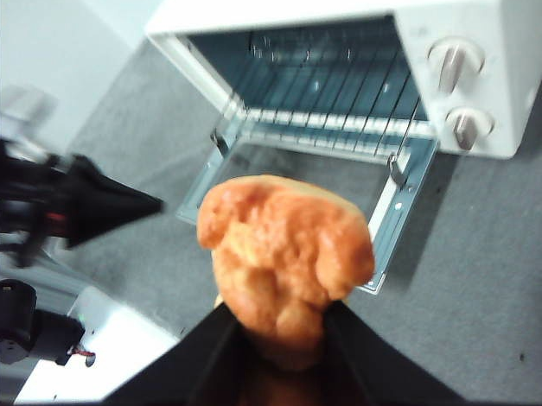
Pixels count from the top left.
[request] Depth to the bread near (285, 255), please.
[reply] 9.1 cm
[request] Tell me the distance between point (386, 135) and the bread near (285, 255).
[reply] 35.1 cm
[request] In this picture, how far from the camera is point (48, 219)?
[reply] 32.0 cm
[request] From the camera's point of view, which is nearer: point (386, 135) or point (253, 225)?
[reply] point (253, 225)
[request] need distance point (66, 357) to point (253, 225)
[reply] 60.2 cm
